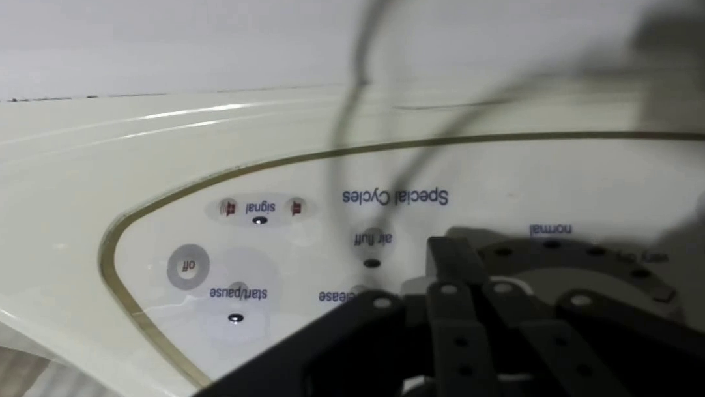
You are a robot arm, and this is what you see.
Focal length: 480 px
what's the real distance the panel at pixel 311,174 to the spot at 172,311
(Unit: cm) Tell me briefly.
Estimated: 7.9 cm.
What's the camera's distance to the air fluff button at pixel 373,240 (cm)? Tell me briefly.
18.6 cm or so.
Range to the spot at 21,59 (cm)? Tell me briefly.
22.2 cm.
i need the depth for the panel at pixel 311,174
(Unit: cm) Tell me briefly.
Somewhere near 19.9 cm.
Okay, the spot at 44,366 versus the spot at 376,236: which one's closer to the camera? Tell me briefly.
The nearer one is the spot at 376,236.
Estimate the distance that separates the spot at 21,59 and the air fluff button at pixel 373,240. (Unit: cm) Tell me briefly.
I get 18.0 cm.
Camera distance of the spot at 27,38 (cm)? Tell me briefly.
The camera is 21.3 cm from the spot at 27,38.
More than 30 cm between the camera and the spot at 548,70?
no
